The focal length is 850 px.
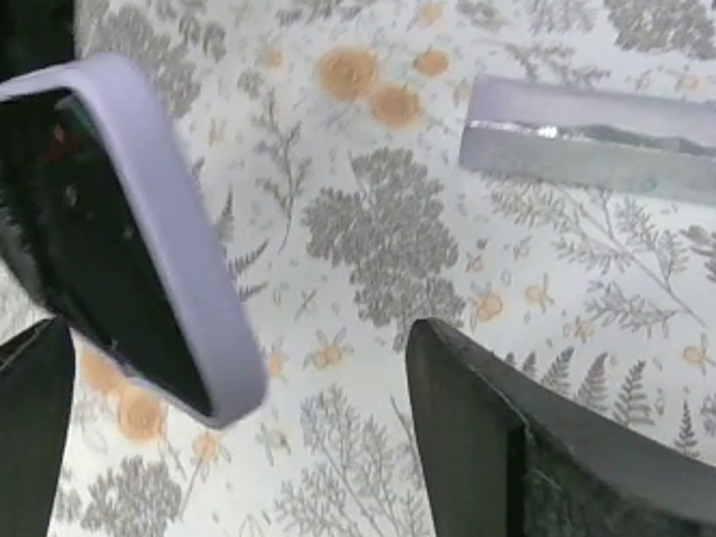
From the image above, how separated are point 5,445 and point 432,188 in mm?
437

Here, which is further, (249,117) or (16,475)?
(249,117)

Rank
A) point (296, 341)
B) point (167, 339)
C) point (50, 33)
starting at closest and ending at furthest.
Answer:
point (167, 339) → point (50, 33) → point (296, 341)

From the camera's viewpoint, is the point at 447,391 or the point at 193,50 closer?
the point at 447,391

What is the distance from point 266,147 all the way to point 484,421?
1.484 feet

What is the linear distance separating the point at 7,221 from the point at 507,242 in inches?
13.66

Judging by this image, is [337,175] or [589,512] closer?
[589,512]

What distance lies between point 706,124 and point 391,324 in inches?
7.99

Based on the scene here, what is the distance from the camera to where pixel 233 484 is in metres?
0.476

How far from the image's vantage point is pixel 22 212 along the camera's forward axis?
0.711 feet

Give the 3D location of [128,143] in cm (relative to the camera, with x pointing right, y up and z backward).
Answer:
(-3.8, 2.1, -13.6)

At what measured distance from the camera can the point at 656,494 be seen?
0.253ft

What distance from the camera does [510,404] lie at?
0.342 feet

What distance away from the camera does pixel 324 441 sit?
48.1cm

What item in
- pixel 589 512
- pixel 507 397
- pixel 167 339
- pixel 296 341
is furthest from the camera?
pixel 296 341

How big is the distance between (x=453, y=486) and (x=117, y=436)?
15.83 inches

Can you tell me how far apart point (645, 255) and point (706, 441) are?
0.105 m

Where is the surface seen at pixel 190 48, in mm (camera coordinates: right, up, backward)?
(-115, 152, -568)

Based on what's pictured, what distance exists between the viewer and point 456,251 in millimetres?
513

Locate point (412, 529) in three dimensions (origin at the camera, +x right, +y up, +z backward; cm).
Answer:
(2.8, -13.9, -46.5)

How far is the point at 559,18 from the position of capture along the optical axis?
0.561 m

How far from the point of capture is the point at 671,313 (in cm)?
49.7

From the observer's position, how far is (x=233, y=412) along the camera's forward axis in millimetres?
157
